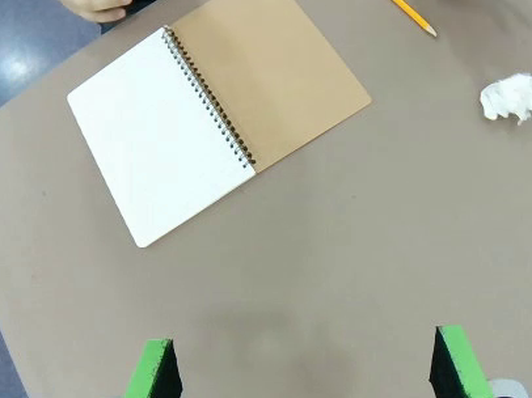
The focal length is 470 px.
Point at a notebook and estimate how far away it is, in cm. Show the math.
Position in the image: (233, 85)
Edges: (100, 171), (319, 31)
Size in pixels = √((319 − 100)² + (171 − 31)²) = 260 px
Actual size ≈ 28.0 cm
Depth = focal length × actual size / size in pixels = 470 × 28.0 / 260 = 50.6 cm
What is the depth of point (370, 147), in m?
0.452
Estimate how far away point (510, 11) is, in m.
0.454
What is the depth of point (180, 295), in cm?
45.7
